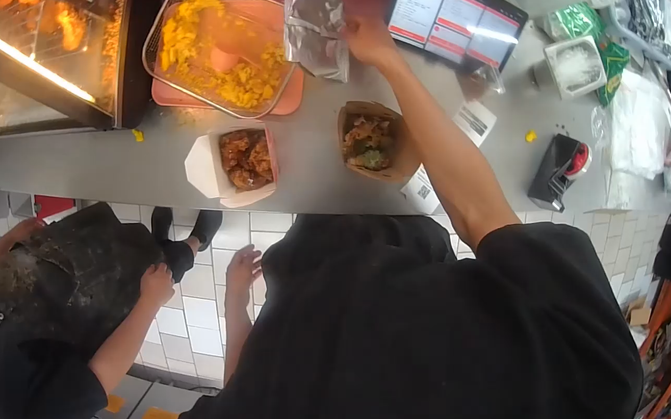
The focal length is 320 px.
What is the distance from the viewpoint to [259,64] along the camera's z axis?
521 millimetres

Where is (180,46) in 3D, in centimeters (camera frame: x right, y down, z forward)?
(-29.0, -30.4, 49.6)

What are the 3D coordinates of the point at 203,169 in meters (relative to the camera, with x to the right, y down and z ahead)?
(-0.205, -0.059, 0.464)

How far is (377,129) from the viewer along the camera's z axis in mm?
550

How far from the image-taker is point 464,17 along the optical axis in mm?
462

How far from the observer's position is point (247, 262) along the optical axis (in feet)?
2.132

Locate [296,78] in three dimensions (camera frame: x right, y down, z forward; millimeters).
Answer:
(-67, -232, 533)

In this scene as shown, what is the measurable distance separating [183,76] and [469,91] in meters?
0.550

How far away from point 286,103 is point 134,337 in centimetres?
63.7

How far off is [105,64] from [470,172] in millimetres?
585

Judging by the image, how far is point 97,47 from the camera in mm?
394

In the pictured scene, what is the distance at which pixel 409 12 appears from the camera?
0.477m

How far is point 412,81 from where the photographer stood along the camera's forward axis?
37.8 cm

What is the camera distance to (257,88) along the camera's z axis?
530 millimetres

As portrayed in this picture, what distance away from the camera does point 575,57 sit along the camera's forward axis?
0.464 metres
